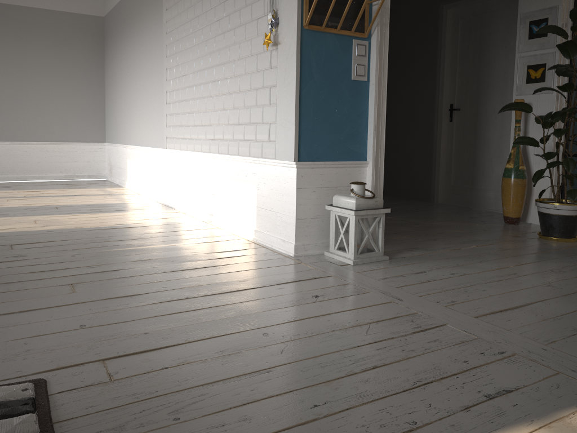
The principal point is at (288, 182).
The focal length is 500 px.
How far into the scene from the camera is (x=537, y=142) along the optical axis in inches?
151

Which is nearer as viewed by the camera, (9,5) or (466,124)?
(466,124)

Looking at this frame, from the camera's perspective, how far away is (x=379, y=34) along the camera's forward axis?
10.7ft

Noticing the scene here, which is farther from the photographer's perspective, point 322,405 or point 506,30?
point 506,30

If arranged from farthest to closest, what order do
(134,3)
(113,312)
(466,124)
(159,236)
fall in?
(134,3), (466,124), (159,236), (113,312)

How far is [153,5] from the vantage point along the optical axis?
5.66 metres

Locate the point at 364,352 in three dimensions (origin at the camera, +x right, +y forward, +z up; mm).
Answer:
(267, 1743, -595)

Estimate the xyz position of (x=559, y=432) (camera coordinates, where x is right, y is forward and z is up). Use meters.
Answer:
(0.70, 1.29, -0.65)

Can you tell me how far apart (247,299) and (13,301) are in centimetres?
103

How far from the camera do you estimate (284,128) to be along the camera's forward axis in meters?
3.17

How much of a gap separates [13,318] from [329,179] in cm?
193

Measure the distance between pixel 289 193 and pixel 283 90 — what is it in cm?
65

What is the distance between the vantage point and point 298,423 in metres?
1.30

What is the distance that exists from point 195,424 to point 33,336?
0.88 metres

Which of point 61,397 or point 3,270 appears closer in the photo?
point 61,397

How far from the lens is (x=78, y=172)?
26.4 ft

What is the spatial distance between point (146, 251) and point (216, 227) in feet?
3.12

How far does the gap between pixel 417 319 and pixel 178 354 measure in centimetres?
99

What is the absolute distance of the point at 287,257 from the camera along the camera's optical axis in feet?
10.1

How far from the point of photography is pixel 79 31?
25.9ft

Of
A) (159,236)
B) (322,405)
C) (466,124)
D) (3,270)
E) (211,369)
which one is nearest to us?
(322,405)

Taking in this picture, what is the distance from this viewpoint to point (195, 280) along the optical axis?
2571mm

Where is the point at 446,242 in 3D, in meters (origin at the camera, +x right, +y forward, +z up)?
(1.16, 3.67, -0.44)
